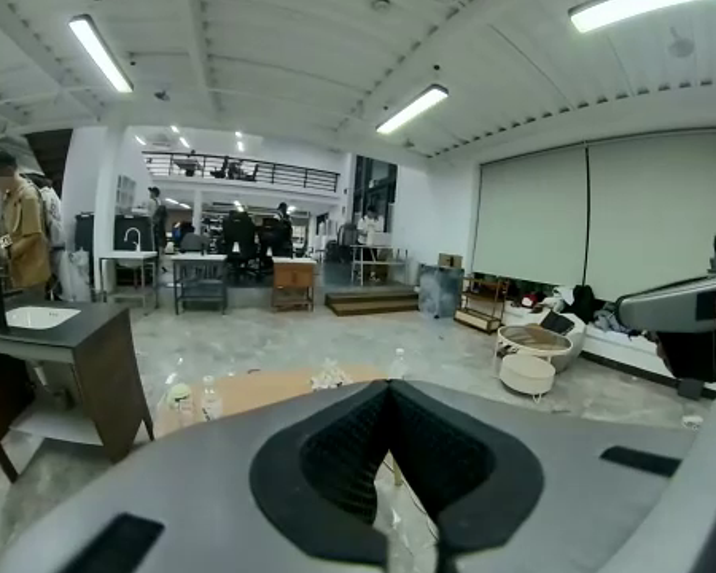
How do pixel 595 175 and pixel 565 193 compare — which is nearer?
pixel 595 175

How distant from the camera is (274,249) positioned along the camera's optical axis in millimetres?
4085

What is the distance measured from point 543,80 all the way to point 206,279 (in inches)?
189.86

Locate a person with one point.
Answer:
(19, 220)

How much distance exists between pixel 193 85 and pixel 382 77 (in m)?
2.26

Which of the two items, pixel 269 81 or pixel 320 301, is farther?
pixel 320 301

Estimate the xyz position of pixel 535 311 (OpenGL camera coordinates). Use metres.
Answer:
(2.198, -0.349, -2.526)

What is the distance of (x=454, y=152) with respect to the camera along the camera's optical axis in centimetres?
358.5

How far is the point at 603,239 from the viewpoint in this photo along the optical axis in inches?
74.90

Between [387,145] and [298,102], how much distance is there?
1812mm

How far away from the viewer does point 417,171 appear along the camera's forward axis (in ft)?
14.94

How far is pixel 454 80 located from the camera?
1.84 metres

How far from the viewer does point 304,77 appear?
6.844 ft

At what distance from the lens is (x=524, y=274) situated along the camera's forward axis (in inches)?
115.93

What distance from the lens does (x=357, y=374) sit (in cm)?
114.9

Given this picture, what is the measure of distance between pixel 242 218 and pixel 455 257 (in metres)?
3.61

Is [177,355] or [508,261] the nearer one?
[177,355]

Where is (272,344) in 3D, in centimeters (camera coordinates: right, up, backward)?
(-88.2, -60.5, -243.0)
